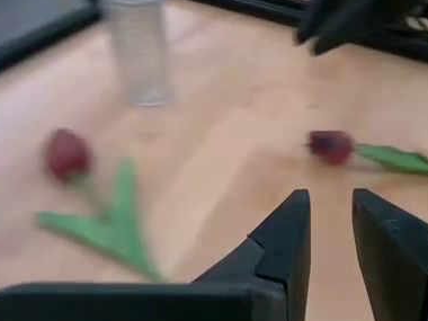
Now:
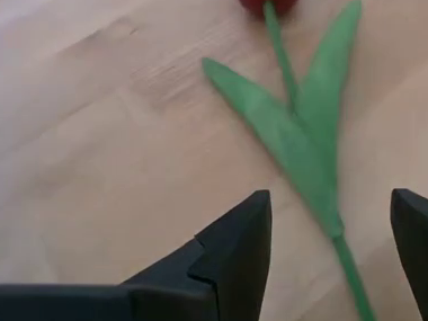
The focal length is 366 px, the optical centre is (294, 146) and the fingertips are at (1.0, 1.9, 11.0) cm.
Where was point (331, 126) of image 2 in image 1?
[132, 222]
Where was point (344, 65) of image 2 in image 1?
[130, 190]
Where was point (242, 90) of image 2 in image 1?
[71, 221]
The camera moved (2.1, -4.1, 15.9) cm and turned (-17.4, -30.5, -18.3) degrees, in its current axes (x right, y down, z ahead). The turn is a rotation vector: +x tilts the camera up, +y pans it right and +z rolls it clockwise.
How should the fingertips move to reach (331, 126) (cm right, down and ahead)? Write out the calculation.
Match in image 1: (132, 222)
Lens distortion: small
Without the rotation = (132, 222) rotated by (17.4, 30.5, 18.3) degrees = (338, 87)
Parallax in y = 87 - 126 = -39 px
Pixels from centre = 87 - 146 = -59 px
Depth = (focal length * move down - pixels from centre * move ahead) / parallax = (366 * (-4.1) - (-59) * 15.9) / (-39) = (-1500.6 - (-938.1)) / (-39) = -562.5 / (-39) = 14.4 cm
Right of the camera = (x - centre x) * depth / focal length = (331 - 294) * 14.4 / 366 = 1.5 cm
Down from the camera = (y - centre y) * depth / focal length = (126 - 146) * 14.4 / 366 = -0.8 cm
Offset = (right, down, depth) - fingertips = (1.5, -0.8, 14.4) - (1.0, 1.9, 11.0) = (0.5, -2.7, 3.4) cm
Between the fingers? no
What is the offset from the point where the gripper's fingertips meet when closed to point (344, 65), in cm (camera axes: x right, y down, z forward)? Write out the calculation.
Match in image 1: (130, 190)
Lens distortion: small
Without the rotation = (130, 190) rotated by (17.4, 30.5, 18.3) degrees = (344, 58)
Parallax in y = 58 - 65 = -7 px, too small to triangulate
Depth ≈ 16.4 cm
Right of the camera = (x - centre x) * depth / focal length = (344 - 294) * 16.4 / 366 = 2.2 cm
Down from the camera = (y - centre y) * depth / focal length = (65 - 146) * 16.4 / 366 = -3.6 cm
Offset = (right, down, depth) - fingertips = (2.2, -3.6, 16.4) - (1.0, 1.9, 11.0) = (1.2, -5.5, 5.4) cm
Between the fingers? no
